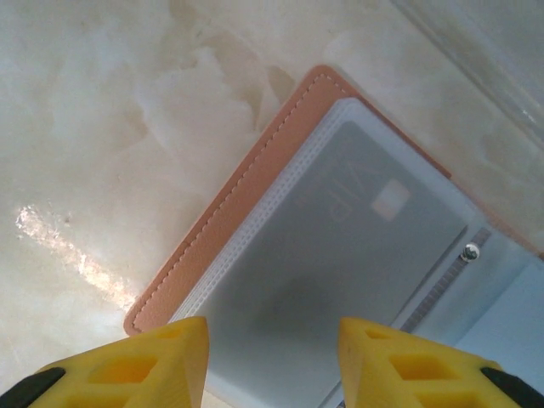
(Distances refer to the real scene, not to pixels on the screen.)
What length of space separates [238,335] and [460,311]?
0.074 meters

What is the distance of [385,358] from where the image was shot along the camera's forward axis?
0.068 metres

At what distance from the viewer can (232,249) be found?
0.102m

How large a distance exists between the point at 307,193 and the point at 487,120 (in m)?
0.070

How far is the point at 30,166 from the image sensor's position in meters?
0.103

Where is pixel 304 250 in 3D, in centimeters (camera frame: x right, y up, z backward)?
(1.0, -1.3, -9.9)

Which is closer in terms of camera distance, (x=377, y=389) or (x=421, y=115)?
(x=377, y=389)

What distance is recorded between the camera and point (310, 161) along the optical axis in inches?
3.81

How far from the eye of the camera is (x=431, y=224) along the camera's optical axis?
102mm

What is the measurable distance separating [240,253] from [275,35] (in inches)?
2.70

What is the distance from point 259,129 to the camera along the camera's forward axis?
10.7 cm

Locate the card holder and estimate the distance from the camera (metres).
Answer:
[255, 190], 0.107 metres

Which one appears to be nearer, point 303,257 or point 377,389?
point 377,389

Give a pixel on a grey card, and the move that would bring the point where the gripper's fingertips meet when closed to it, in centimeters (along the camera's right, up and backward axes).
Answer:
(356,221), offset (2.4, 3.1, -0.6)

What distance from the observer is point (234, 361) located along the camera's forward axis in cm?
10.4

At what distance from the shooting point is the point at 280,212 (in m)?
0.097

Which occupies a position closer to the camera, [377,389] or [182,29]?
[377,389]

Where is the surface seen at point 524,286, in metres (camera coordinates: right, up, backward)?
(0.084, -0.026, -0.110)

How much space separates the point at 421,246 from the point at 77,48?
0.121m
